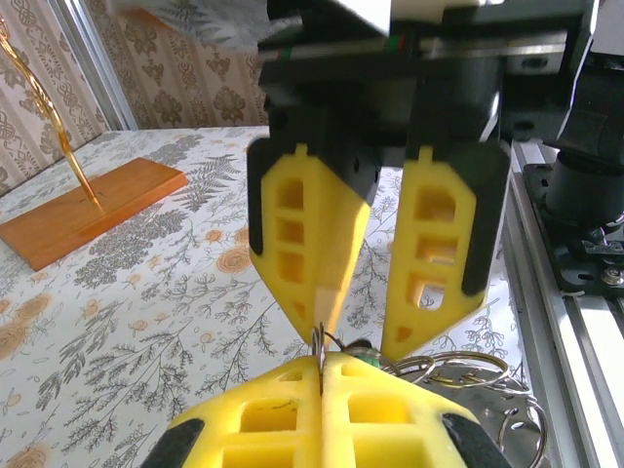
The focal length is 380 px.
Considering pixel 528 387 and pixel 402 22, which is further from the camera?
pixel 528 387

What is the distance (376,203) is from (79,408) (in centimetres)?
33.3

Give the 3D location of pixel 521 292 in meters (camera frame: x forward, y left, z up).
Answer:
(0.309, -0.168, -0.047)

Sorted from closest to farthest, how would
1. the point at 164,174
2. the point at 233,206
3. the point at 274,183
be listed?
the point at 274,183 → the point at 233,206 → the point at 164,174

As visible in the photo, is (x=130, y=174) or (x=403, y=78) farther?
(x=130, y=174)

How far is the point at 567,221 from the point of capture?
1.129ft

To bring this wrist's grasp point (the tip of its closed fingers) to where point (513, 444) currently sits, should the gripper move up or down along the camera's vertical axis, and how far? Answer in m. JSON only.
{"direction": "down", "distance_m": 0.084}

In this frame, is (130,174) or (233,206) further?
(130,174)

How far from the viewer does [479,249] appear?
9.6 centimetres

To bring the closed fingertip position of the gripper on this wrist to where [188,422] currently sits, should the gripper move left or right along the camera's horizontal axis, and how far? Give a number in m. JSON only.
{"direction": "left", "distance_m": 0.023}

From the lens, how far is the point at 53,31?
66.5 cm

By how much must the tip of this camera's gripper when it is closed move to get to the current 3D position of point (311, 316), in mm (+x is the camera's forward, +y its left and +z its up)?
(27, 3, 8)

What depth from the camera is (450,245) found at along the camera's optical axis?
0.10 meters

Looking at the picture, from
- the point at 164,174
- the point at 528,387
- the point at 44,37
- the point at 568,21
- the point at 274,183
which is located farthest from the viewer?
the point at 44,37

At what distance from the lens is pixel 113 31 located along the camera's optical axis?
69.4 centimetres

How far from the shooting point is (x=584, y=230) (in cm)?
33.4

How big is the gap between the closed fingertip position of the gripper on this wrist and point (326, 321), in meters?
0.04

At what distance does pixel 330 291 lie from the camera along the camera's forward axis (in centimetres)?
12.9

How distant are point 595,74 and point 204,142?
543 millimetres

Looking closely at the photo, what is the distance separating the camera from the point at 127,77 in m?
0.75

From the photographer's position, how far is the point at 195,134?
2.247 feet

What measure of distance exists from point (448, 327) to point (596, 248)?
29.0 cm

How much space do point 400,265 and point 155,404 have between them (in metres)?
0.24

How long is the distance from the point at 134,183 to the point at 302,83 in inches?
18.66

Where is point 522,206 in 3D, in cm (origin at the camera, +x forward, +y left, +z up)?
(39.2, -21.5, 2.9)

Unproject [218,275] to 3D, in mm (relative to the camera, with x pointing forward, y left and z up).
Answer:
(372, 94, -40)
